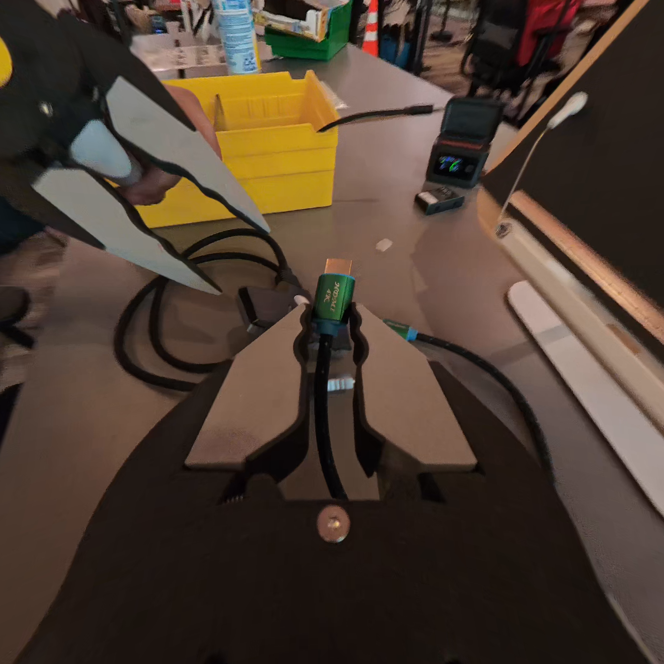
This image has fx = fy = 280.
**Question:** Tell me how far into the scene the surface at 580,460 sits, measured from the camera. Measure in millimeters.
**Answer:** About 194 millimeters

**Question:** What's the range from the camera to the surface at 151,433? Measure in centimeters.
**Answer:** About 7.0 centimeters

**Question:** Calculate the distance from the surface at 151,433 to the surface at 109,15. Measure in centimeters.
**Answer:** About 437.7 centimeters

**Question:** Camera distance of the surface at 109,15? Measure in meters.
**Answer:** About 2.582 meters

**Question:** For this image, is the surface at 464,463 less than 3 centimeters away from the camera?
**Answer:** No

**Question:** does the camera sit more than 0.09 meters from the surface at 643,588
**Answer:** Yes

